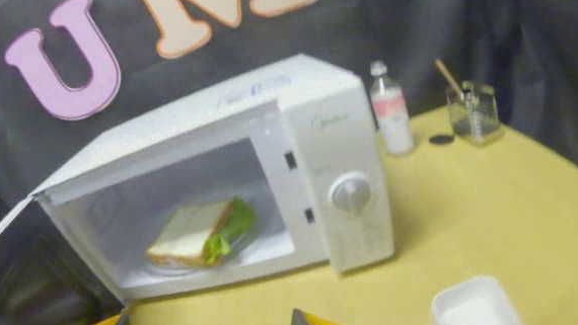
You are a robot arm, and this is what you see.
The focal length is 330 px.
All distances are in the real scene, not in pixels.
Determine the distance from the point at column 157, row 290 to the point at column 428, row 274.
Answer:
The direct distance between the point at column 157, row 290 and the point at column 428, row 274 works out to 384 mm.
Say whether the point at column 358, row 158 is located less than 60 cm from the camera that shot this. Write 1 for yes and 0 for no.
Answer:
1
